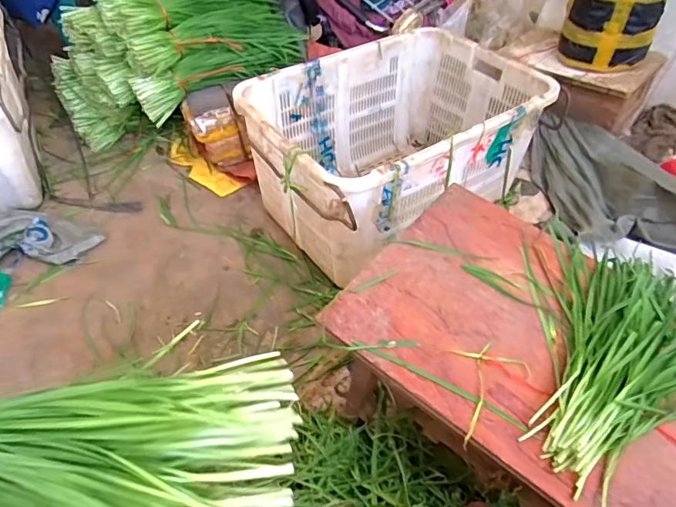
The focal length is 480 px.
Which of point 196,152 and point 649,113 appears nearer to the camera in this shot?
point 196,152

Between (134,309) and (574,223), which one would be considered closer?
(134,309)

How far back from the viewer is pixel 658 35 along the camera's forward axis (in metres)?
1.675

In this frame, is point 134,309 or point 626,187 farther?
point 626,187

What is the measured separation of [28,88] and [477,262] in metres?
1.628

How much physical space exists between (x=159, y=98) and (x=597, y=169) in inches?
51.07

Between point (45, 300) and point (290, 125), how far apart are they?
73.8 cm

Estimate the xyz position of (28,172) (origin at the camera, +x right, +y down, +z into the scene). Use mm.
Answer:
(-773, -201, 1195)

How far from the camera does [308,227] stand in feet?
3.585

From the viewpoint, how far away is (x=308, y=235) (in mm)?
1134

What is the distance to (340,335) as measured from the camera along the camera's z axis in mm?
634

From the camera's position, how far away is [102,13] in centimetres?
127.2

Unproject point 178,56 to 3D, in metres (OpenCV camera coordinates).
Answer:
(-0.448, -0.554, 1.344)

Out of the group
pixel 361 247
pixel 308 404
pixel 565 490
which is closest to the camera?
pixel 565 490

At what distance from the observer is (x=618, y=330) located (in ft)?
2.133

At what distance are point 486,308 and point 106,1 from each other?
124.2 cm

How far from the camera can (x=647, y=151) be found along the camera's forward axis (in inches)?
64.98

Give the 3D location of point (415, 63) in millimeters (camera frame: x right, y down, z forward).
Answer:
(239, -585, 1470)

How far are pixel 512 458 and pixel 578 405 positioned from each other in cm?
10.5

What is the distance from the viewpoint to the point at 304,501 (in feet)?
2.304

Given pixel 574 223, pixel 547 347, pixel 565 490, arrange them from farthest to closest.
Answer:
pixel 574 223 > pixel 547 347 > pixel 565 490

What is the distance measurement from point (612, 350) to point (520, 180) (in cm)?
91.6

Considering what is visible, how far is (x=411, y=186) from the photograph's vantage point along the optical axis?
3.319 ft
